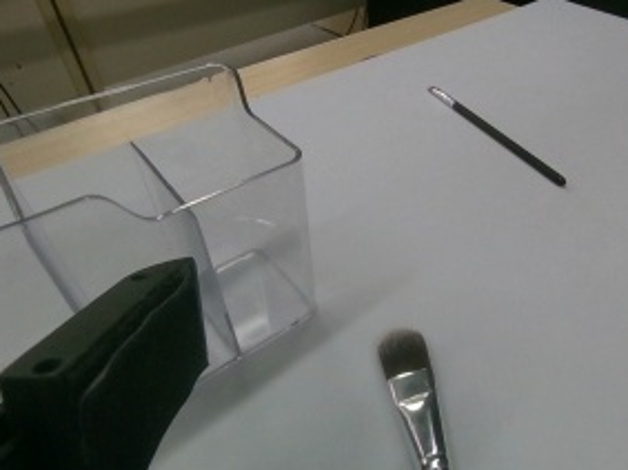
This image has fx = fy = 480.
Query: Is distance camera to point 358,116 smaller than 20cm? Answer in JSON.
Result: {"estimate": false}
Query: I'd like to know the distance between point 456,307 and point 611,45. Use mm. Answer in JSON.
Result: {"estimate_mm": 375}
